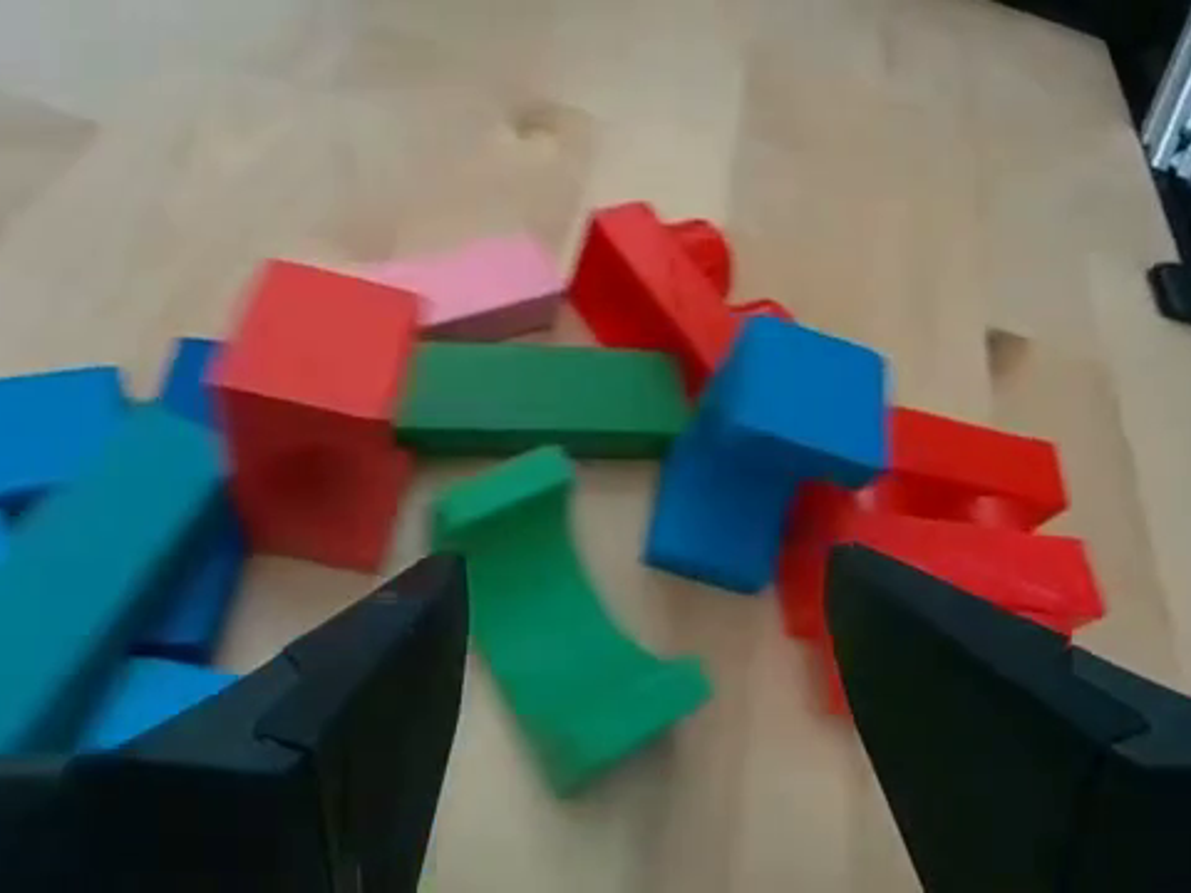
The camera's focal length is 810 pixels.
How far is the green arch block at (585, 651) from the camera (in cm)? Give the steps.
Physical span ≈ 6.0 cm
Edges: (488, 472), (638, 749)
Span in the image = √((638 - 488)² + (749 - 472)²) = 315 px
Distance from the camera = focal length × physical span / span in the image = 810 × 6.0 / 315 = 15.4 cm
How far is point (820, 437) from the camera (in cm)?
14.6
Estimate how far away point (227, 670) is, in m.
0.159
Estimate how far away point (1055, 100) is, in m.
0.370
